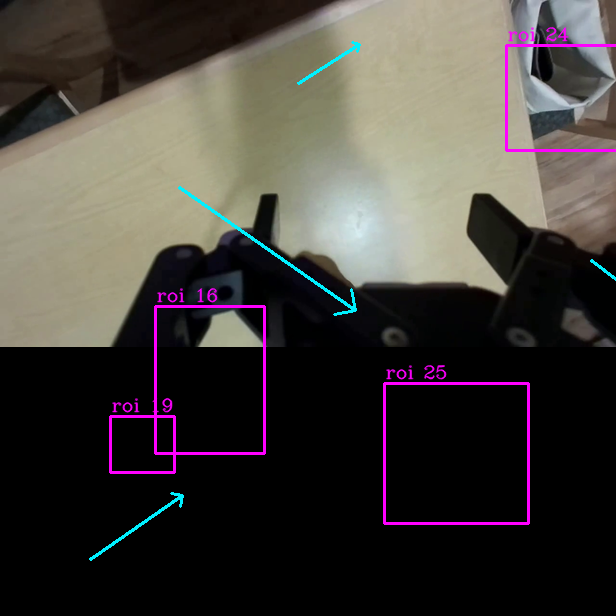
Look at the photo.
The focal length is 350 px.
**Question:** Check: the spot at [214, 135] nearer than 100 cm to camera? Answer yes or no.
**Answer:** yes

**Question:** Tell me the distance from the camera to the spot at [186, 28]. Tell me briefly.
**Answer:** Maybe 123.4 cm.

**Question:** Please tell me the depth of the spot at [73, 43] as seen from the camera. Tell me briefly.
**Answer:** Estimated at 118.7 cm.

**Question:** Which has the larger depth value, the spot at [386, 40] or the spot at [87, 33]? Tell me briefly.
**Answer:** Probably the spot at [87, 33].

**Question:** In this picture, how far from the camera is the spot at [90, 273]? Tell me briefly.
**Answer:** Depth: 59.8 cm.

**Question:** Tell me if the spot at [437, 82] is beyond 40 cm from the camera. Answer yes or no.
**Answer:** yes

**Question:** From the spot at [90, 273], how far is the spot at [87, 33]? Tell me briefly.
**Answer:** I'd say 94.8 cm.

